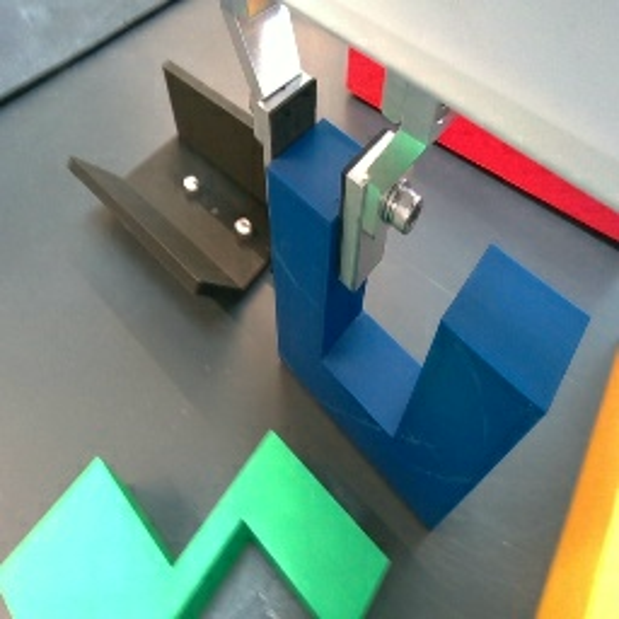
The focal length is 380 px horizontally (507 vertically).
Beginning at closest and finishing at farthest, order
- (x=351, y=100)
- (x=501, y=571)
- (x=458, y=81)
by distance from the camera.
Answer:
(x=458, y=81) < (x=501, y=571) < (x=351, y=100)

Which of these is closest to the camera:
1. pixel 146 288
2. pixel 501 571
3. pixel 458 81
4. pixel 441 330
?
pixel 458 81

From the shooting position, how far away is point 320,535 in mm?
145

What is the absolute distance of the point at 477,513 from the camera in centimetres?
17.7

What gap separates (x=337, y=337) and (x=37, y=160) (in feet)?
0.873

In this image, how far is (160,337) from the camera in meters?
0.220

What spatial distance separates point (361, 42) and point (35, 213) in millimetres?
273

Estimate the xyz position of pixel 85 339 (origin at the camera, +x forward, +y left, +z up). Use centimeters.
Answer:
(21.9, 12.7, -1.3)

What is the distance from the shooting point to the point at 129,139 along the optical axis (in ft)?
0.987

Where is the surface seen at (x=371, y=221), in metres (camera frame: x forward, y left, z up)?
(0.117, -0.021, 0.020)

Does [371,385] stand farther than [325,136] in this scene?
Yes

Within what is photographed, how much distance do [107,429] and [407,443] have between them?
0.150m

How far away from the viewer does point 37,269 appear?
0.794 feet

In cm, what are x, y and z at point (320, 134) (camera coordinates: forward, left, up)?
(14.1, -0.7, 4.9)

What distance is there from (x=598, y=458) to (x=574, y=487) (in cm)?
1.6

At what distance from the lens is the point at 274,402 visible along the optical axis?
7.94 inches

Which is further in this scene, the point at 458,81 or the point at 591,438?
the point at 591,438

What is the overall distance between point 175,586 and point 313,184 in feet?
0.394

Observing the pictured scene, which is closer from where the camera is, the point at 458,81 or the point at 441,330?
the point at 458,81

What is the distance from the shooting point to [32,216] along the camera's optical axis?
0.263m

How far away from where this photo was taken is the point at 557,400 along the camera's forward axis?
20.2 cm

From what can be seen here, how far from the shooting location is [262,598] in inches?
6.34

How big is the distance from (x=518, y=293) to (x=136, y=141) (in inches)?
11.40
